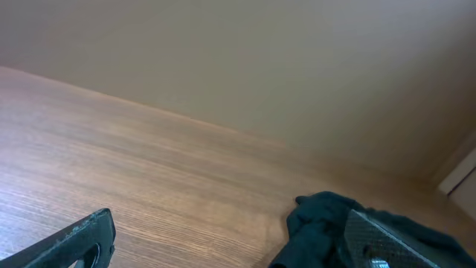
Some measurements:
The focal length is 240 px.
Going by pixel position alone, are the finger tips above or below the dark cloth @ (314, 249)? above
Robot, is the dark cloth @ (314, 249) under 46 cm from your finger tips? yes
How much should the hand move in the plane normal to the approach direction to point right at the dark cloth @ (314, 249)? right: 10.1 cm and down: 19.4 cm
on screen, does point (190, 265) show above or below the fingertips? below
